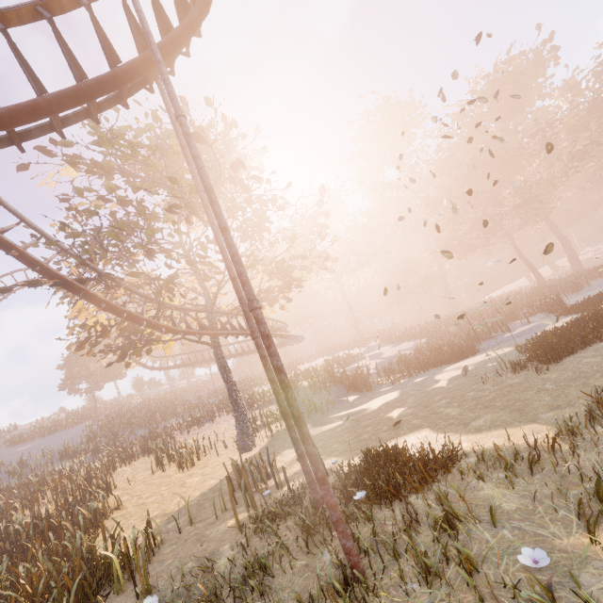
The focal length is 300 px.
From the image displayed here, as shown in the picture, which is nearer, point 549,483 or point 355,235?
point 549,483

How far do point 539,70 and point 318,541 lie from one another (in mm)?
69460

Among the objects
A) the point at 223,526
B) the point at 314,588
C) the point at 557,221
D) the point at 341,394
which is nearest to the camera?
the point at 314,588

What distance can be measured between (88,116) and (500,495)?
1180 centimetres

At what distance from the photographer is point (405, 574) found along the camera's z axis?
3.56 metres

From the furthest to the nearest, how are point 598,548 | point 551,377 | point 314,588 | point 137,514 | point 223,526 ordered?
1. point 137,514
2. point 551,377
3. point 223,526
4. point 314,588
5. point 598,548

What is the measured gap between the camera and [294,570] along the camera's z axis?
4434 millimetres

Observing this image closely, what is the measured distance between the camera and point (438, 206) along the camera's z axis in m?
45.1

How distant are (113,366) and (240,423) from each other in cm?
4199

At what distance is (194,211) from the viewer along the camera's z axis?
13164 mm

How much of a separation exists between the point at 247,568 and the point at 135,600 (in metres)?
2.63

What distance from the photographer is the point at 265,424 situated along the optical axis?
19.1 m

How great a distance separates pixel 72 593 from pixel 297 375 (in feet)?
84.0

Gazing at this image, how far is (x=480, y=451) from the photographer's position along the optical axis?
5523mm

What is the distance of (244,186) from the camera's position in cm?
1244

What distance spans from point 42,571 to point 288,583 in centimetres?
1006

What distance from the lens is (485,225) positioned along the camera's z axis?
10703 mm

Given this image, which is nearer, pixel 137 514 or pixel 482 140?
pixel 137 514

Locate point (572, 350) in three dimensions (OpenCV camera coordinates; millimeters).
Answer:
(8268, 1481, 9203)

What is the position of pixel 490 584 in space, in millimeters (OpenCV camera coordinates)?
(1894, 2839, 3023)

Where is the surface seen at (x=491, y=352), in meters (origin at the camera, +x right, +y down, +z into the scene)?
(9.92, 2.68, 15.76)

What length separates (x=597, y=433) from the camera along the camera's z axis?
4824mm

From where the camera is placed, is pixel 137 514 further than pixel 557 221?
No
